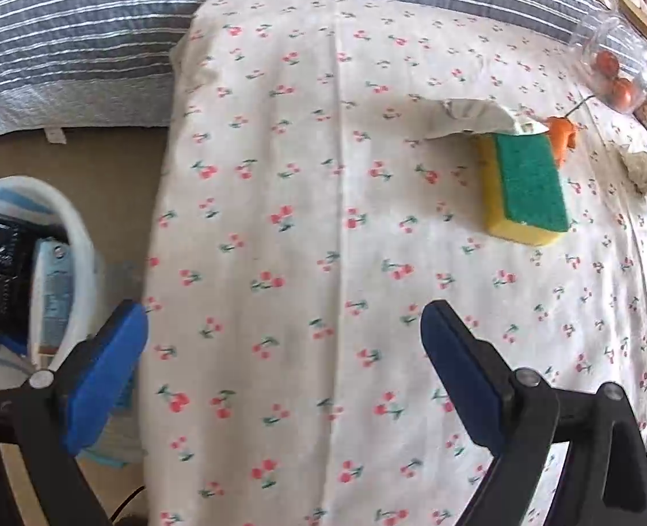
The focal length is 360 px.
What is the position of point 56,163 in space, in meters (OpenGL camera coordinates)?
(-0.519, 0.176, -0.528)

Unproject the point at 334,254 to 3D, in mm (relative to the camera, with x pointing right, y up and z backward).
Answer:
(6, 5, -211)

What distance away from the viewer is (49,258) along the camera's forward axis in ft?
0.737

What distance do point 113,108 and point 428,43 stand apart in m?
0.456

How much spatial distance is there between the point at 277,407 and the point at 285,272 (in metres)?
0.078

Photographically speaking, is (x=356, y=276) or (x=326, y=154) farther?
(x=326, y=154)

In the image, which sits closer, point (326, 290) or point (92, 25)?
point (326, 290)

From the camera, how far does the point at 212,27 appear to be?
0.263 meters

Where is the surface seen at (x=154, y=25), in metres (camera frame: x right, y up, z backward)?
(-0.196, 0.276, -0.314)

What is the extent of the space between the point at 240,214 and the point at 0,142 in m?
0.796

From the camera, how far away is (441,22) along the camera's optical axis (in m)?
0.297

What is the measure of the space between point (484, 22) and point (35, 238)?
1.708ft

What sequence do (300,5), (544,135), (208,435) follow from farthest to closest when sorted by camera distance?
(300,5) → (544,135) → (208,435)

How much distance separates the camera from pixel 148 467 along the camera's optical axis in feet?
0.530

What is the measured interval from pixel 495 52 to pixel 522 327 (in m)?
0.285

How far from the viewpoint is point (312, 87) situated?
25.2 centimetres

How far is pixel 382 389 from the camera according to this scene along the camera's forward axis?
0.190 meters

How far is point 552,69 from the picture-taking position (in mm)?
306

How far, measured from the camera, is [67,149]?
53.6 centimetres

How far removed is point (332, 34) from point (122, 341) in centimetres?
30.4

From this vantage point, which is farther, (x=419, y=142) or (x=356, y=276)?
(x=419, y=142)

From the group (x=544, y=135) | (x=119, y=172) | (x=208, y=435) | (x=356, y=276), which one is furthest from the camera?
(x=119, y=172)

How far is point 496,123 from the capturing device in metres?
0.202
